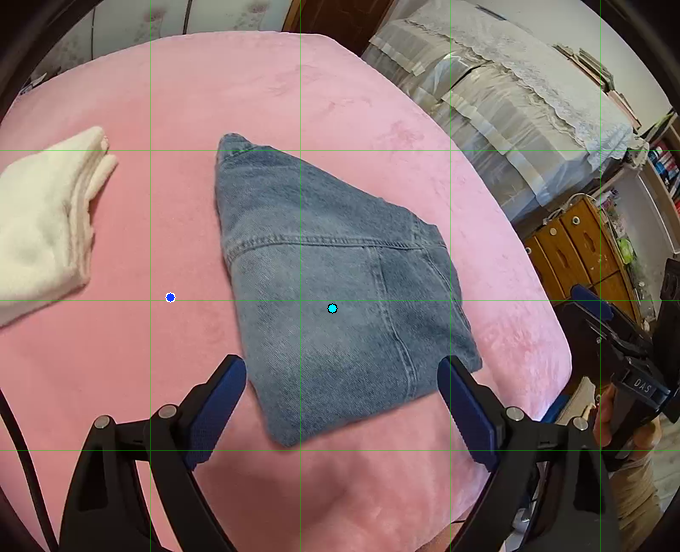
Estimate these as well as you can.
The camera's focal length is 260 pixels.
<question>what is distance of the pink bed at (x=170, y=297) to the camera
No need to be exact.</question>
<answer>That's 23 centimetres.</answer>
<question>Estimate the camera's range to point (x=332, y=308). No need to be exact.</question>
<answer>Somewhere near 25 centimetres.</answer>
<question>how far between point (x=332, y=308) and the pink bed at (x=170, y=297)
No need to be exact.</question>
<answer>Around 17 centimetres.</answer>
